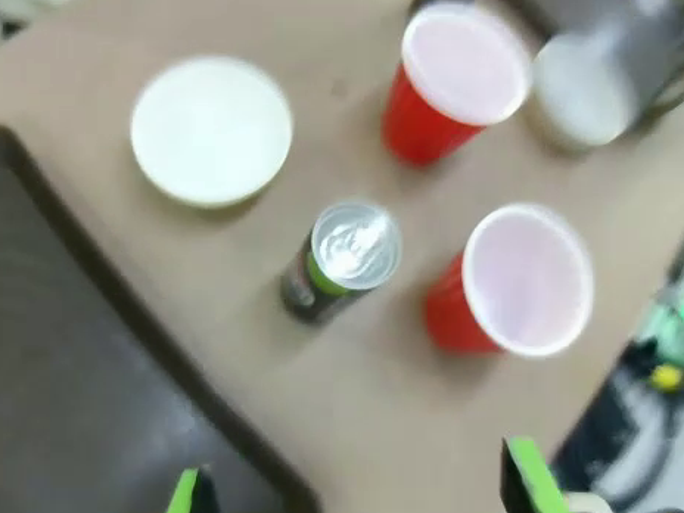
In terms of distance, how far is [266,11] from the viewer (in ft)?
1.420

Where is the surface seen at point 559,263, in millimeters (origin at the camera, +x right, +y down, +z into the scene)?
(134, 4, 313)

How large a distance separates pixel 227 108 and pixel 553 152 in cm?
29.9

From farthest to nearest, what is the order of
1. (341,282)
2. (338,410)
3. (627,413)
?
(627,413)
(338,410)
(341,282)

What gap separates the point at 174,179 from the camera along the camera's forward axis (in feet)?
1.107

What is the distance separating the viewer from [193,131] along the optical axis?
34.8 cm

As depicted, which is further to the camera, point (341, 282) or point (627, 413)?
point (627, 413)

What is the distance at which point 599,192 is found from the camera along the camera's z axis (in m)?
0.472

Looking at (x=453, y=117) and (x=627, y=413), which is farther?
(x=627, y=413)

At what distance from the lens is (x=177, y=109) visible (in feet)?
1.138

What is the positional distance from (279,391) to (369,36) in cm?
31.0

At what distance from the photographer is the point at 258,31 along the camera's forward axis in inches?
16.76

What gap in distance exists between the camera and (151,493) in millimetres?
313

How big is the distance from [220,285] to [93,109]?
0.170 meters

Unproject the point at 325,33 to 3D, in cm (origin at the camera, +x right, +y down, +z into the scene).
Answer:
(-1.4, -19.5, 43.9)

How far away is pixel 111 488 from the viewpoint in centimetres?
30.5

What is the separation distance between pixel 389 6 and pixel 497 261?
0.898 ft

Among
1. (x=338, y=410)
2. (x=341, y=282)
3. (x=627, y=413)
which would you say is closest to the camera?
(x=341, y=282)

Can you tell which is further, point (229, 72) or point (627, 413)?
point (627, 413)

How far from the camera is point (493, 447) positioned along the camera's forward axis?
38.0cm

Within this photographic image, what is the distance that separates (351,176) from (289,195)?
0.052 meters

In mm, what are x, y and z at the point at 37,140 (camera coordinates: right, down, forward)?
(-228, -88, 351)
